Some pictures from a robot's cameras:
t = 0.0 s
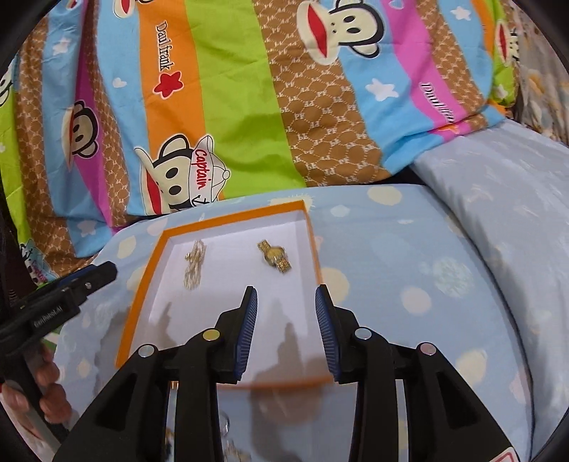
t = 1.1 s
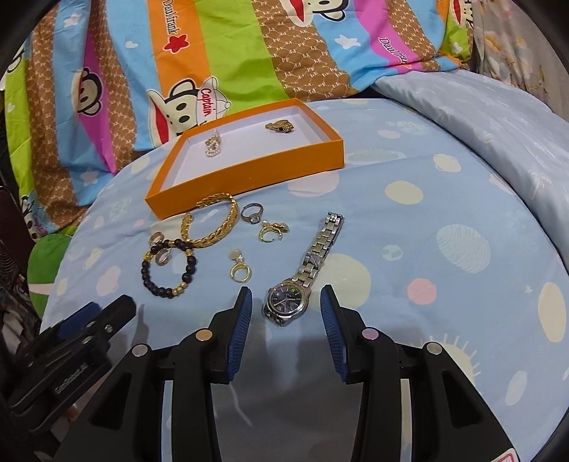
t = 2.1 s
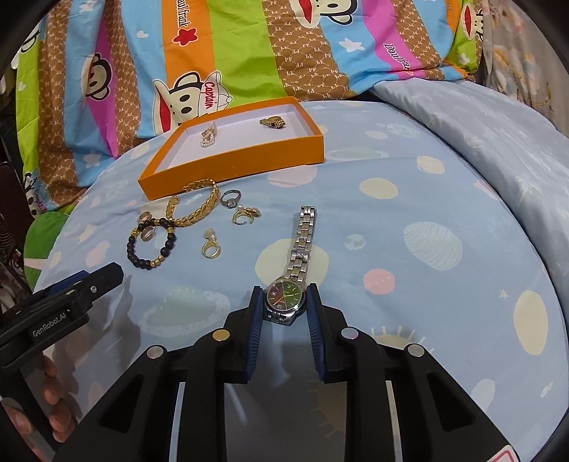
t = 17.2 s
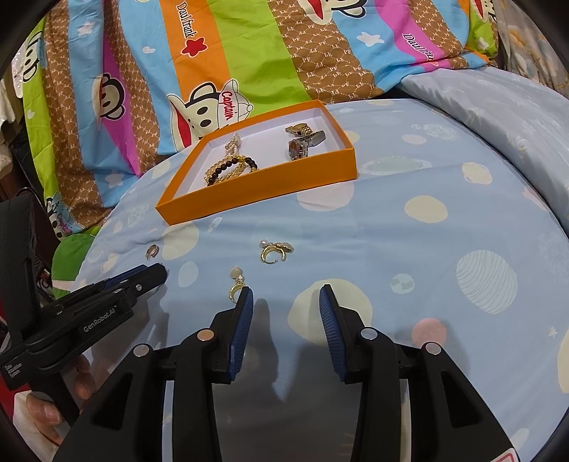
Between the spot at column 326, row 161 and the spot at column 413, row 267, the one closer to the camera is the spot at column 413, row 267.
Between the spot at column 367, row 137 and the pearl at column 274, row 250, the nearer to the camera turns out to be the pearl at column 274, row 250.
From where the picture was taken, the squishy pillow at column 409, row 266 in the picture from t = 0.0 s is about 20.2 cm away.
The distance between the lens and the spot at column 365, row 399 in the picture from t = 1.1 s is 5.0 cm.
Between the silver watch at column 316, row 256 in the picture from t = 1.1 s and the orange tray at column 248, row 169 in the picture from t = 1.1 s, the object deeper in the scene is the orange tray.
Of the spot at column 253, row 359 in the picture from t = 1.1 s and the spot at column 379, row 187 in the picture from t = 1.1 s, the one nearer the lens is the spot at column 253, row 359 in the picture from t = 1.1 s.
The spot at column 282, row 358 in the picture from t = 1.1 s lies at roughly 11.0 cm from the camera.
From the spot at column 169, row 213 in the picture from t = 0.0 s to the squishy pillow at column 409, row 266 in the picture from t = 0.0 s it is 44.0 cm.
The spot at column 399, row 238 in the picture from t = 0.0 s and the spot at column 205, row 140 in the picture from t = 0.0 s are 37.1 cm apart.
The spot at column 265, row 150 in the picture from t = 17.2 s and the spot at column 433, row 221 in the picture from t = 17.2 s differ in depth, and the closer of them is the spot at column 433, row 221 in the picture from t = 17.2 s.
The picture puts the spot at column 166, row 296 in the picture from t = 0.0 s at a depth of 23.9 cm.
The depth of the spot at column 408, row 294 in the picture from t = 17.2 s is 10.9 cm.
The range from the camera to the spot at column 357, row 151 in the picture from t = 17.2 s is 21.8 cm.
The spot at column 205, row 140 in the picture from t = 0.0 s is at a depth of 37.4 cm.
